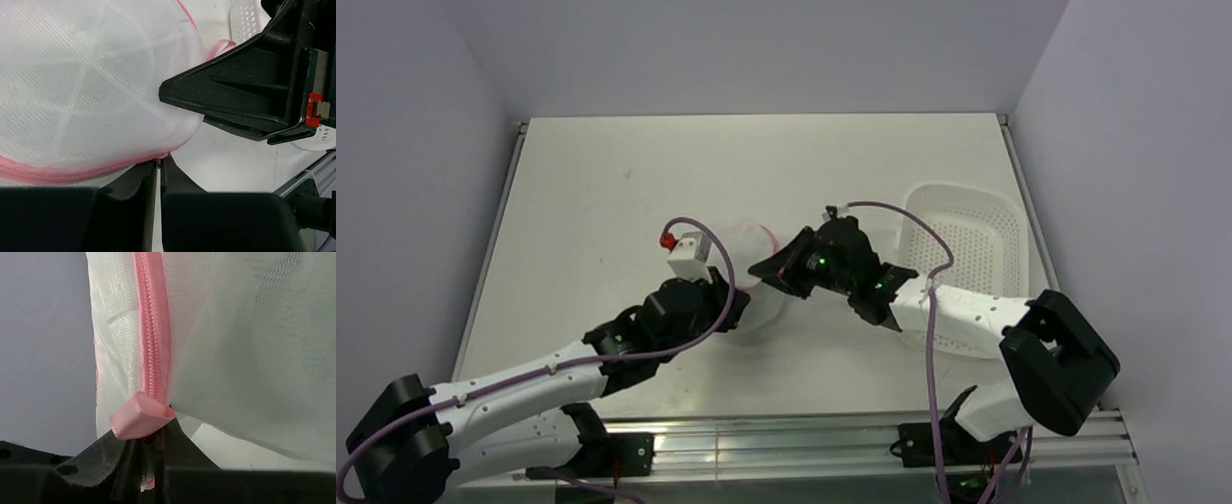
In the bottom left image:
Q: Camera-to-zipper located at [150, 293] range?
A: From the viewpoint of this photo, the zipper located at [150, 293] is 10.3 centimeters away.
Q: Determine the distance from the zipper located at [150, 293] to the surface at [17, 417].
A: The direct distance between the zipper located at [150, 293] and the surface at [17, 417] works out to 64.9 centimeters.
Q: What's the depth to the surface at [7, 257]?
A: From the look of it, the surface at [7, 257] is 59.3 centimeters from the camera.
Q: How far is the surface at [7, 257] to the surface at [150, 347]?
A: Measured point to point, the surface at [7, 257] and the surface at [150, 347] are 60.6 centimeters apart.
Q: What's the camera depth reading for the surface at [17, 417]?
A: From the viewpoint of this photo, the surface at [17, 417] is 66.9 centimeters away.
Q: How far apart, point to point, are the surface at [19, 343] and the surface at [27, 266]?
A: Taking depth into account, the surface at [19, 343] and the surface at [27, 266] are 14.5 centimeters apart.
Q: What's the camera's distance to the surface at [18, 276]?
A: The image puts the surface at [18, 276] at a depth of 60.9 centimeters.
